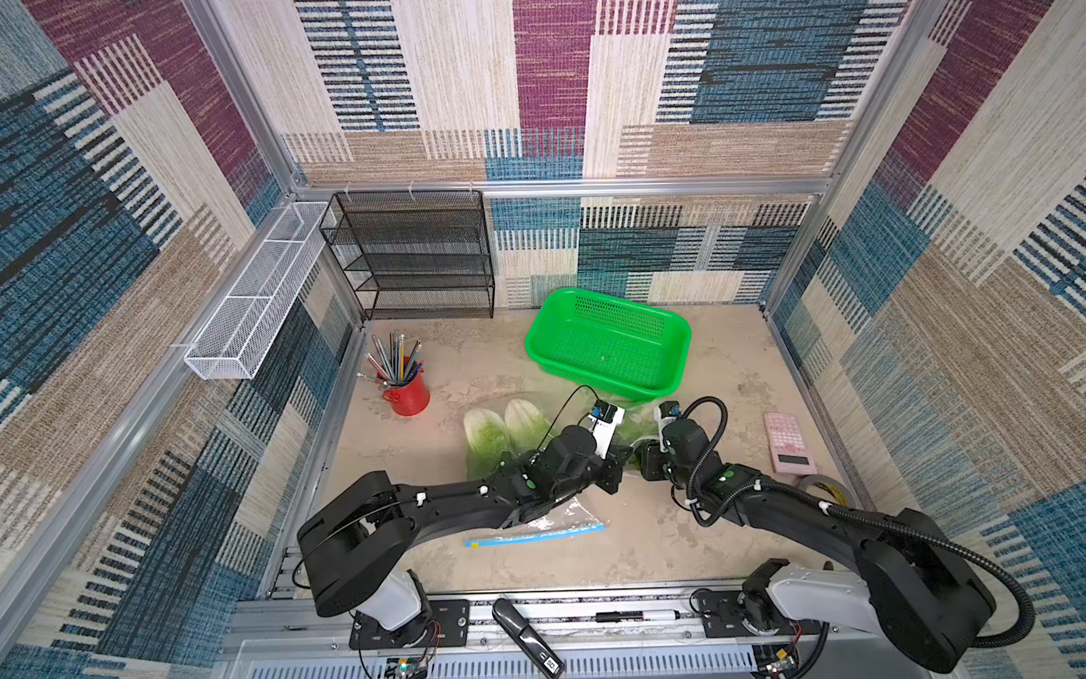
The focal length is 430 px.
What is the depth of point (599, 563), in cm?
81.5
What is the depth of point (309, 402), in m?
1.02
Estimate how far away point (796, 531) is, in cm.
53.8
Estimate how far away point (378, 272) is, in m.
1.15
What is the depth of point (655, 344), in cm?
113.7
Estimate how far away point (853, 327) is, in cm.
92.8
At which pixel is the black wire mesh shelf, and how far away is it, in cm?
(404, 254), 111.4 cm
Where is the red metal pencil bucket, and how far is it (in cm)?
(409, 400), 103.9 cm
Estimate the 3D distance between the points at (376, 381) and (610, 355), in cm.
56.6
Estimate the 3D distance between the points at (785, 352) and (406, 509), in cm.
109.9
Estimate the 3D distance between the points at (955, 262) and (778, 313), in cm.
54.4
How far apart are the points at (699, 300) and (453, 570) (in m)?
0.96
